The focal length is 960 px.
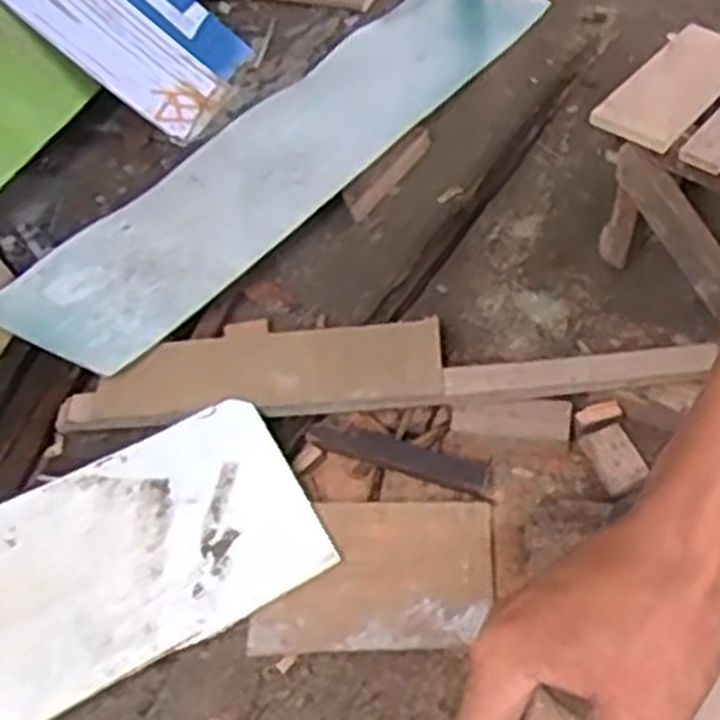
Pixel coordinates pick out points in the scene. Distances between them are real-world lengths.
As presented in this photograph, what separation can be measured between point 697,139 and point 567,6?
0.87 metres

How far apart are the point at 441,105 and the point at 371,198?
286mm

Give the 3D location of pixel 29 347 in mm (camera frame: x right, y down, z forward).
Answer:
(-423, -20, 1297)

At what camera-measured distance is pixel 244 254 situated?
1.41 metres

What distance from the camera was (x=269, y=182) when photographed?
153.6cm

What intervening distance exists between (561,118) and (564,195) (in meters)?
0.20

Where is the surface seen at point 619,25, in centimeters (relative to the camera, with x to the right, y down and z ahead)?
(53.0, -68.6, 187.3)

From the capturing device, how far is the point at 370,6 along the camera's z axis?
1966 millimetres

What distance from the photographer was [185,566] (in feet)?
3.55

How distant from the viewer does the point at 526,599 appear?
336 mm

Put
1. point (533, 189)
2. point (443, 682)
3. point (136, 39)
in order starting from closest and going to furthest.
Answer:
point (443, 682), point (533, 189), point (136, 39)

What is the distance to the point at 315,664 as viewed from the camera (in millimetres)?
1052

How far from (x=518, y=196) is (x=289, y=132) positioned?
1.336 ft

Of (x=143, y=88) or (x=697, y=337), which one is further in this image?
(x=143, y=88)

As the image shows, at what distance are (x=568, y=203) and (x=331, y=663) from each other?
0.81 meters

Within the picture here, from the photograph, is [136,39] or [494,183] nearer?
[494,183]

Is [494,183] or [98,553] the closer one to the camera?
[98,553]

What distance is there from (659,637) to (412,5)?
1.85m

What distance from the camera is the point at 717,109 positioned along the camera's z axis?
1.23 m

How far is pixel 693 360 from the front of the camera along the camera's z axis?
116.9cm

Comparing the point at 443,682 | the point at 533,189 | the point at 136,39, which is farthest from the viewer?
the point at 136,39

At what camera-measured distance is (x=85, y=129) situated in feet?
5.28

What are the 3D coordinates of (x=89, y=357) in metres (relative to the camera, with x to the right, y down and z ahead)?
(-0.337, -0.007, 1.257)
